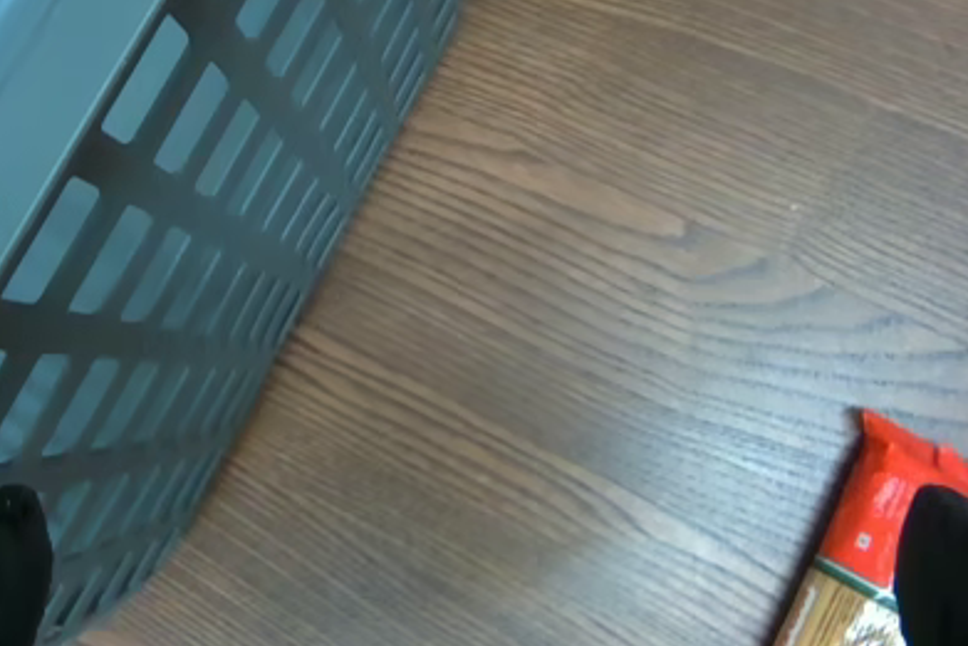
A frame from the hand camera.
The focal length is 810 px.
Measured at the fingertips, my distance to the grey basket located at (x=58, y=30) is 9.1 cm.
